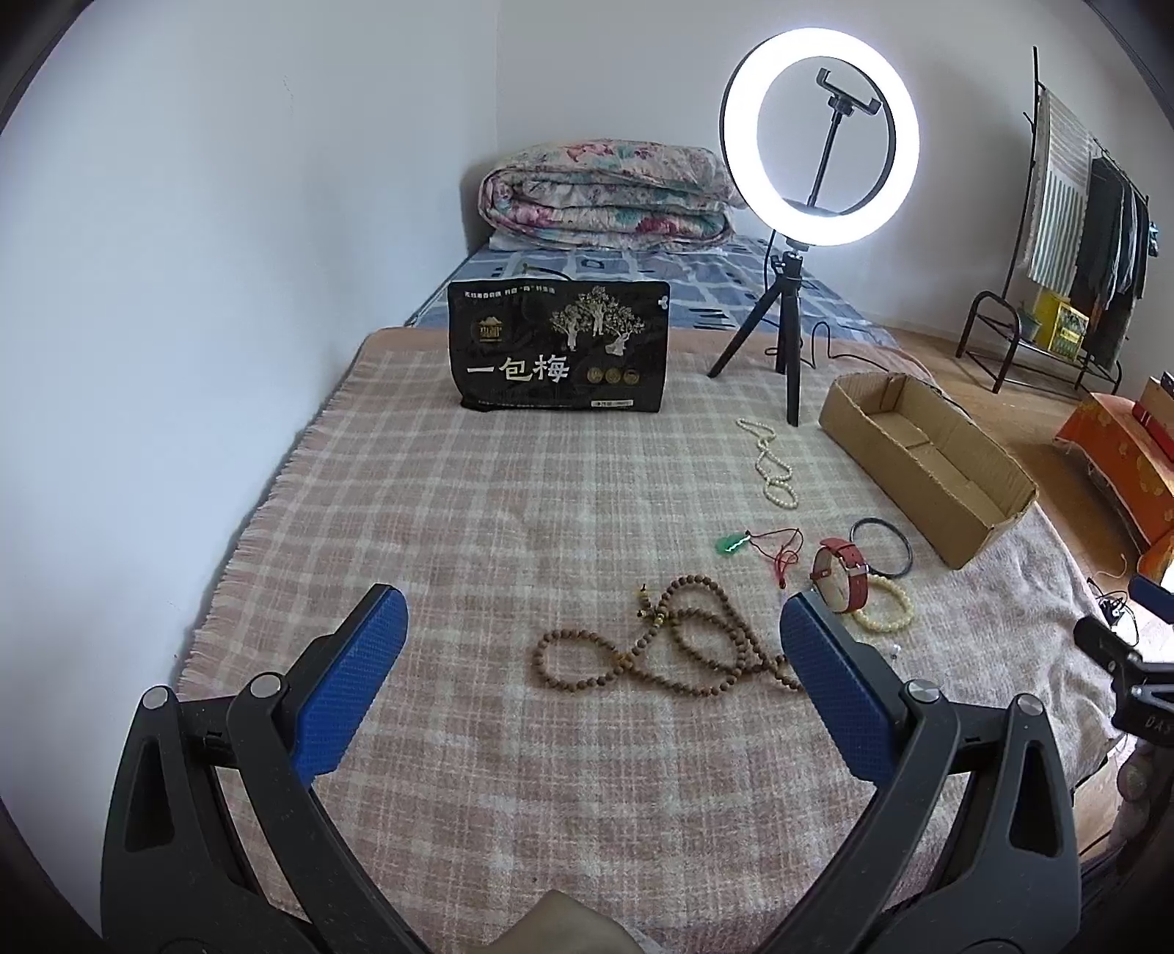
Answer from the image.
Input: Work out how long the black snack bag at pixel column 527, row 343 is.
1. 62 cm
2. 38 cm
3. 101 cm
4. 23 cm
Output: 4
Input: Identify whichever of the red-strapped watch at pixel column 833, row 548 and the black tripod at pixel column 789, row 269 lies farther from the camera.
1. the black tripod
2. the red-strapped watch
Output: 1
